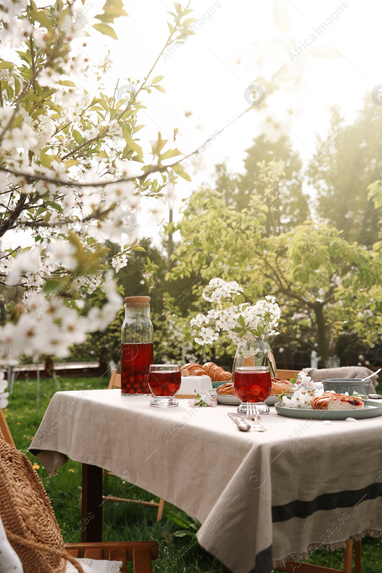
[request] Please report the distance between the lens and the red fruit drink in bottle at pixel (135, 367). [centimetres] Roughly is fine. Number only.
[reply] 182
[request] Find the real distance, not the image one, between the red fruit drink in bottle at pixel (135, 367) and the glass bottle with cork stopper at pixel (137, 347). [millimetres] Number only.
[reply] 61
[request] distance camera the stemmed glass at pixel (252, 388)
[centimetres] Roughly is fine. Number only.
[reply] 148
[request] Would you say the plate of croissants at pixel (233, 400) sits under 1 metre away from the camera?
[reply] Nope.
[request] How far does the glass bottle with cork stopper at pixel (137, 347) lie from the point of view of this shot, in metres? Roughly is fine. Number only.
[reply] 1.82
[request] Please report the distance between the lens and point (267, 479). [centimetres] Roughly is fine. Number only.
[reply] 117
